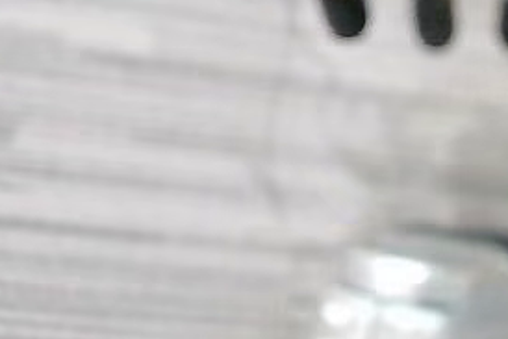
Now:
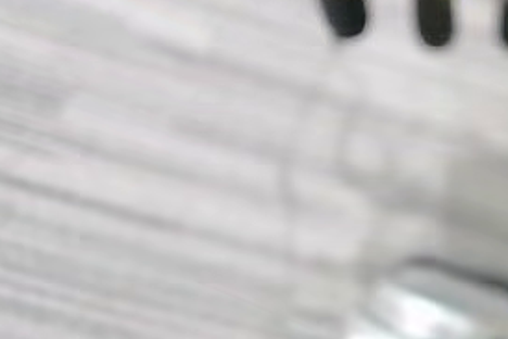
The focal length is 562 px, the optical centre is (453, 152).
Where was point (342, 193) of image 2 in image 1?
[318, 175]
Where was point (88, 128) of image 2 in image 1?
[45, 153]
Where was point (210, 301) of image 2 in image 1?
[205, 303]
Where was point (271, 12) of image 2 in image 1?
[212, 2]
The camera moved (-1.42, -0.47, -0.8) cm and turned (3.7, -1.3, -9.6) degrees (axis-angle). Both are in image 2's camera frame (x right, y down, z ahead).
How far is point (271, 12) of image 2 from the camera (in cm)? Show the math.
Match in image 1: (212, 2)
Lens distortion: small
With the camera's turn undone = (212, 2) rotated by (-3.7, 1.3, 9.6) degrees = (255, 5)
Disparity in x = 255 - 271 = -16 px
Pixels from centre = 255 - 453 = -198 px
Depth = (focal length * move right - pixels from centre * move ahead) / disparity = (562 * (-1.42) - (-198) * (-0.8)) / (-16) = (-798.04 - 158.4) / (-16) = -956.44 / (-16) = 59.8 cm
